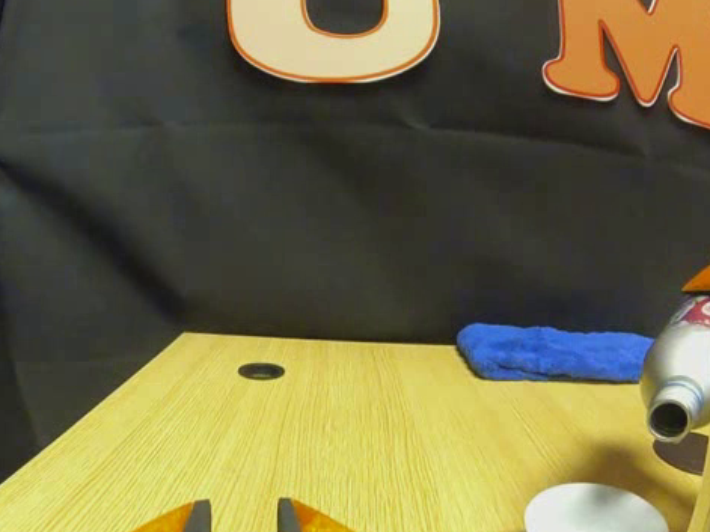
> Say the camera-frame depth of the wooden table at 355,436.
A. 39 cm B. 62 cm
A
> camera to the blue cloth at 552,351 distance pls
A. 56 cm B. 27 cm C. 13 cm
A
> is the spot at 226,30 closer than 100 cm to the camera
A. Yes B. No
A
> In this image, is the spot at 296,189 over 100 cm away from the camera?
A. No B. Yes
A
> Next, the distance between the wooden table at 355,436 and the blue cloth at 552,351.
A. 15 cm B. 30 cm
B
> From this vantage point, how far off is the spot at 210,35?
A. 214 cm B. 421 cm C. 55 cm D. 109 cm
C
